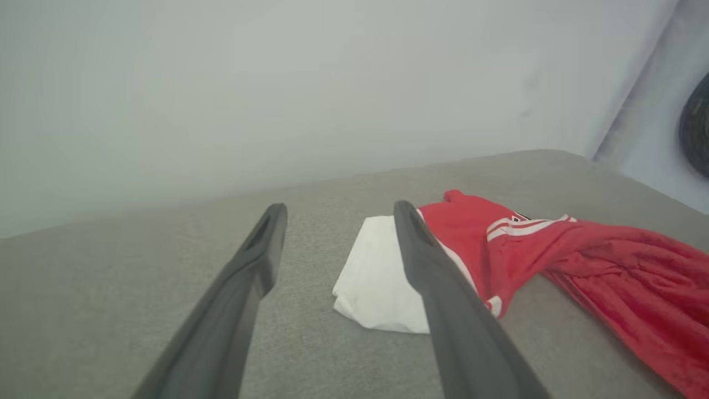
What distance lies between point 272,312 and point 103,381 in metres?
0.121

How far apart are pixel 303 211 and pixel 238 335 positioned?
28.6 cm

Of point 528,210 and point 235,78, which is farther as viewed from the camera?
point 235,78

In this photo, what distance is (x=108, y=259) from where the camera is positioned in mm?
270

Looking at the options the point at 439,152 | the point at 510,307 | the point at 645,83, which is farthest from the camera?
the point at 645,83

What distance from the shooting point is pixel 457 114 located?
660mm

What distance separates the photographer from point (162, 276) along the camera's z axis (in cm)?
25.4

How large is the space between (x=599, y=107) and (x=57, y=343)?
131.1cm

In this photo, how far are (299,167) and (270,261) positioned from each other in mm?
501

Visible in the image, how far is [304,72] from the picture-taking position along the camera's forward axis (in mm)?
481

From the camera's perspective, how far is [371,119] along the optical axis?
0.579 m

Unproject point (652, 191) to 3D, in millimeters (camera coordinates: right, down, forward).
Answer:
(523, 0, 447)

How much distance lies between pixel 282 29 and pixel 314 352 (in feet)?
1.503

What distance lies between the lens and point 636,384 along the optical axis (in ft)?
0.624

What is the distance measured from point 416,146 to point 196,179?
480 millimetres

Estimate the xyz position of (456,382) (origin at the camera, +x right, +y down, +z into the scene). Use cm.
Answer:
(2.2, 4.2, 5.8)

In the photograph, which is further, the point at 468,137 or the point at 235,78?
the point at 468,137

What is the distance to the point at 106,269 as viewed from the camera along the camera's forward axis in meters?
0.260

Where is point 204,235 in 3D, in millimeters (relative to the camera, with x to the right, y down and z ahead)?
(-169, 50, 306)

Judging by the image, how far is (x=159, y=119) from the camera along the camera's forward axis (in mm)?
434

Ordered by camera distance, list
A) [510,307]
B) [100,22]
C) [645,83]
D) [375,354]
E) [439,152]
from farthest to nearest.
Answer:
[645,83], [439,152], [100,22], [510,307], [375,354]

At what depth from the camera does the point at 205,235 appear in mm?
306
